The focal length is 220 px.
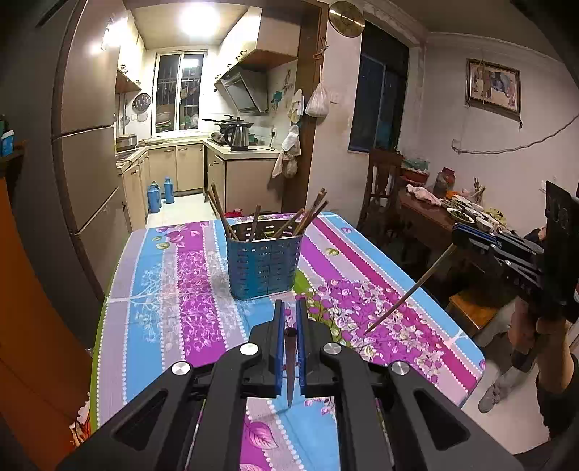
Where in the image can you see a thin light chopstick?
[415, 286]

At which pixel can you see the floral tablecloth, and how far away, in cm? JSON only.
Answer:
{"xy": [174, 290], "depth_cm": 44.5}

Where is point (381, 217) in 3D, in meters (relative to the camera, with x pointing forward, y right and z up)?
(1.923, 0.852, 0.263)

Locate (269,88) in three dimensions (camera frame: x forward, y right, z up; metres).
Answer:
(1.905, -0.199, 1.647)

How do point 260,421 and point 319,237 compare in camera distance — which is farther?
point 319,237

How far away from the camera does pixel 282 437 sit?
228 mm

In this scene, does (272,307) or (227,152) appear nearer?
(272,307)

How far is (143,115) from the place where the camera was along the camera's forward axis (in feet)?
7.600

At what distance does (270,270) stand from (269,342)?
34.6 cm

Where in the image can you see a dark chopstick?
(289, 362)

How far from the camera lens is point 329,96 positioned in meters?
1.366

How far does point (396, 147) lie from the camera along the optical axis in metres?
2.127

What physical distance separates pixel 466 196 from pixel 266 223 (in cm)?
193.5

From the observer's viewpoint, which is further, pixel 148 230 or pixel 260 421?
pixel 148 230

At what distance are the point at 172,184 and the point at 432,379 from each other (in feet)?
10.578

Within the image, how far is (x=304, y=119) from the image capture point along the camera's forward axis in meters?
1.460

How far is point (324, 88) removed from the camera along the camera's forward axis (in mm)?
1295

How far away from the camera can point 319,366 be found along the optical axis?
0.077 metres

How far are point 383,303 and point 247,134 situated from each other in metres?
1.726

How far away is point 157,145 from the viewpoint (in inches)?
94.16
